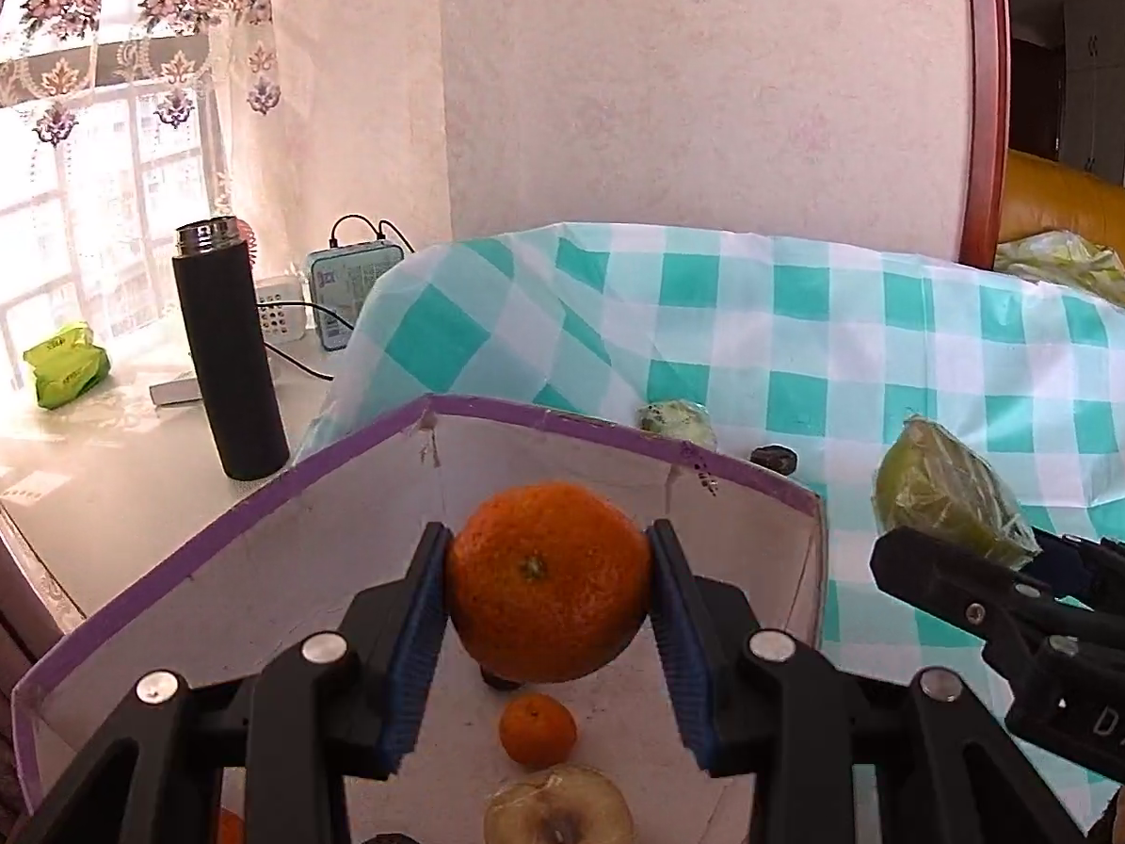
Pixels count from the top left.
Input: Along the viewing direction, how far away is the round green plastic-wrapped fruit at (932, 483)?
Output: 13.0 centimetres or so.
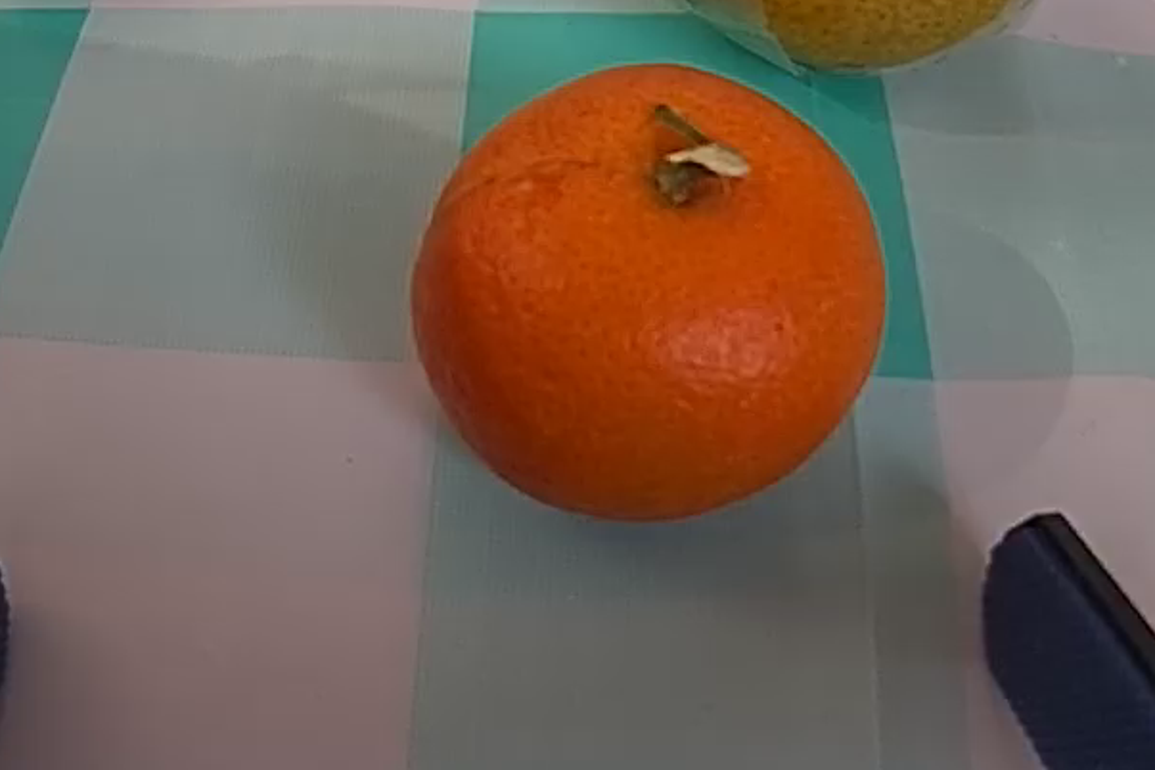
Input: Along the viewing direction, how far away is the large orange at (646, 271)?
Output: 9.6 centimetres or so.
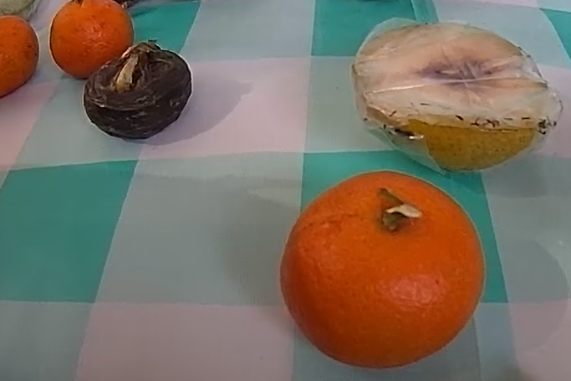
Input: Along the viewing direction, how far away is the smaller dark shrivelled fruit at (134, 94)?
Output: 15.7 centimetres or so.
